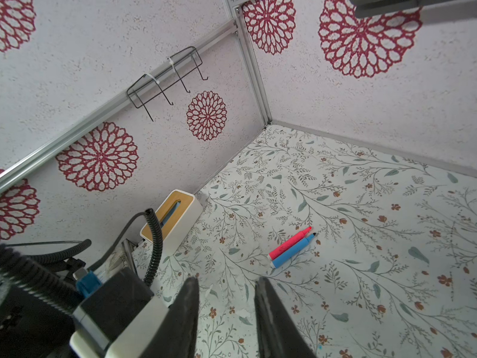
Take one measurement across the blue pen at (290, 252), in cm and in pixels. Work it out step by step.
True span ~ 12.1 cm
Endpoints: (272, 266), (315, 234)
Apparent span = sqrt((315 - 272)**2 + (266 - 234)**2) = 54 px
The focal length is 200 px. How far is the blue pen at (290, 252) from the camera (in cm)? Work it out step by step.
Distance = focal length * true span / apparent span = 200 * 12.1 / 54 = 44.8 cm
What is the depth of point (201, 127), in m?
0.750
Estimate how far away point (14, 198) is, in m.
0.520
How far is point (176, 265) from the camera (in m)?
0.566
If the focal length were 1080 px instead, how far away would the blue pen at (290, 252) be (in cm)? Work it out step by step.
Distance = focal length * true span / apparent span = 1080 * 12.1 / 54 = 242.0 cm
